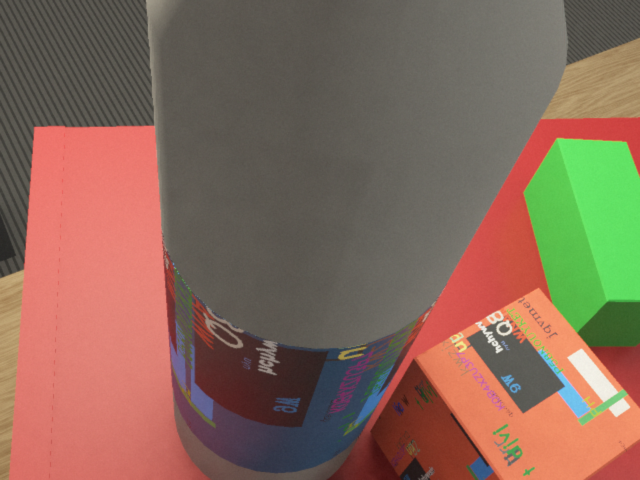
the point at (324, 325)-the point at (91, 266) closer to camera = point at (324, 325)
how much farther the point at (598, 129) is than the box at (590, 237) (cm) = 12
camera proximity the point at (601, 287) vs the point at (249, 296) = point at (249, 296)
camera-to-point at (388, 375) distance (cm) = 24
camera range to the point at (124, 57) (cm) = 232
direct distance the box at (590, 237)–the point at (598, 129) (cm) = 14
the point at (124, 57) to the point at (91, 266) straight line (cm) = 210
